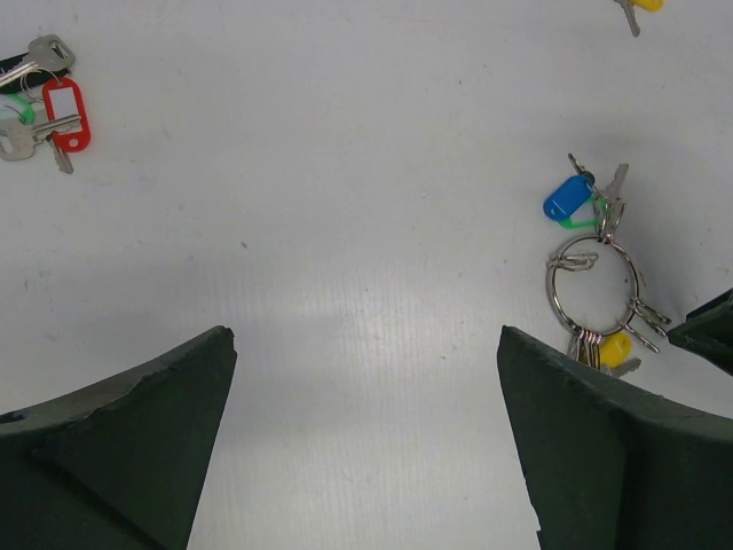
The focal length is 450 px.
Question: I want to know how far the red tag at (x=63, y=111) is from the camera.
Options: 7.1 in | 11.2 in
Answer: 11.2 in

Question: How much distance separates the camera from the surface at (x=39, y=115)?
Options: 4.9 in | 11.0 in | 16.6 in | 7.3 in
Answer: 11.0 in

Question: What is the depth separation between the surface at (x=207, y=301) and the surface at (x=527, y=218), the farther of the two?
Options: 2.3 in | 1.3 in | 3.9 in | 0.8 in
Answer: 2.3 in

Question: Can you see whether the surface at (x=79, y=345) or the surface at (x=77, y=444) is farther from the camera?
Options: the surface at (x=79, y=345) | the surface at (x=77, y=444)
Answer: the surface at (x=79, y=345)

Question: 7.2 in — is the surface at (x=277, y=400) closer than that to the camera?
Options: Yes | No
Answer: No

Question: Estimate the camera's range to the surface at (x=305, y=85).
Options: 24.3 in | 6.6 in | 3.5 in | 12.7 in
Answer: 12.7 in

